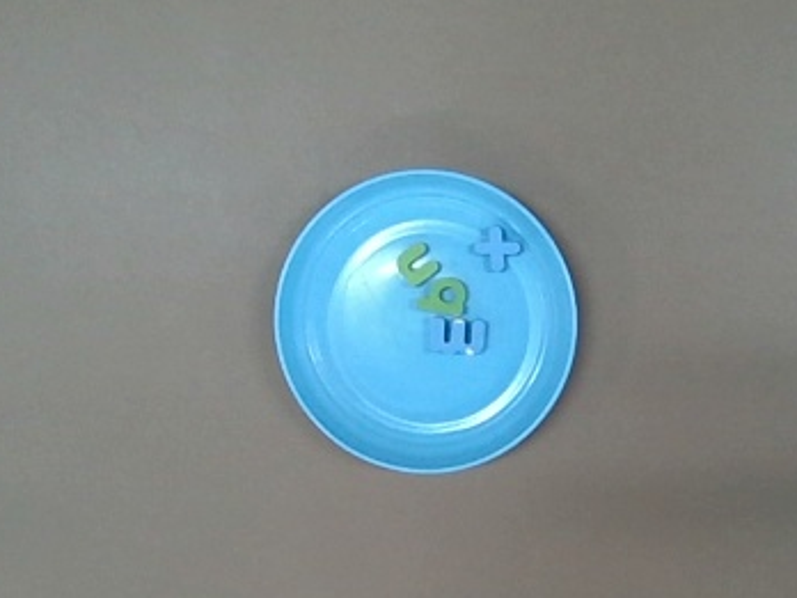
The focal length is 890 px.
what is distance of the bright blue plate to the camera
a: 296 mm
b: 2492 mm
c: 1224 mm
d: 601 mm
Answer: d
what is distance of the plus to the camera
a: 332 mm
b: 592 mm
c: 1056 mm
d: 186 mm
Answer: b
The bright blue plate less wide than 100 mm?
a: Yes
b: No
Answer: b
